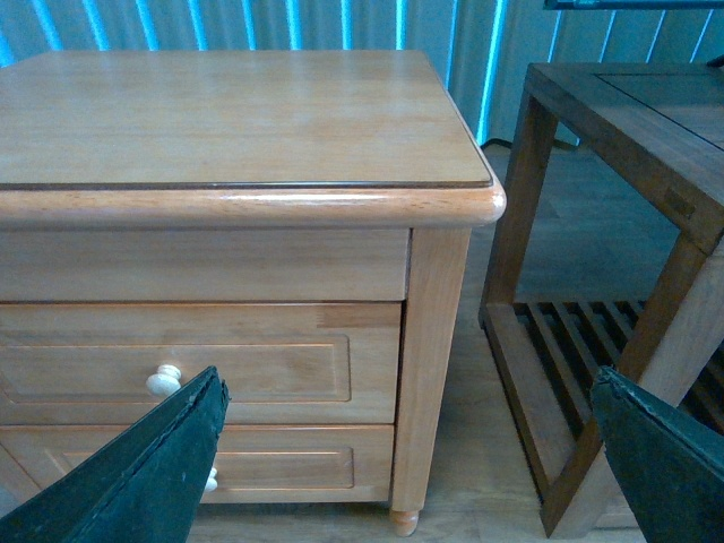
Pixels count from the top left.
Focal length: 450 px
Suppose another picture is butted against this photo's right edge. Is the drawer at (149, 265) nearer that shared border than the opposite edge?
No.
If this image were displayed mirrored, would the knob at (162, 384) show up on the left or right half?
Right.
